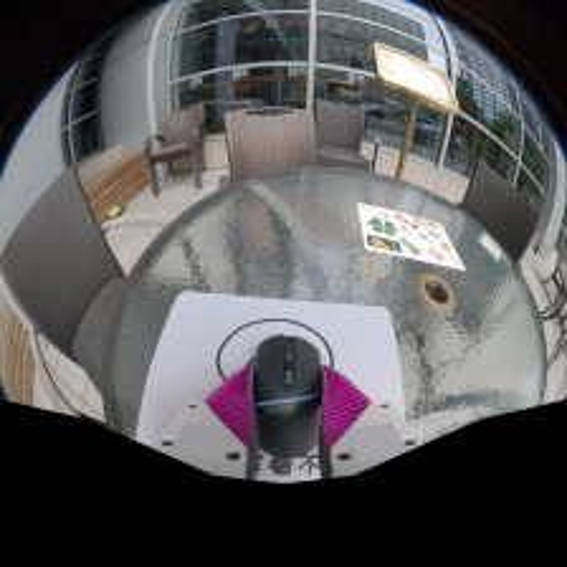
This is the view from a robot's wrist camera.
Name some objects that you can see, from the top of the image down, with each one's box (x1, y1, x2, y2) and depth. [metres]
- gray wicker chair: [316, 99, 380, 170], 1.808 m
- gray wicker chair: [144, 104, 205, 195], 1.955 m
- gray wicker chair: [225, 106, 316, 182], 0.977 m
- sticker sheet: [357, 202, 466, 271], 0.364 m
- white mouse pad: [137, 291, 405, 446], 0.231 m

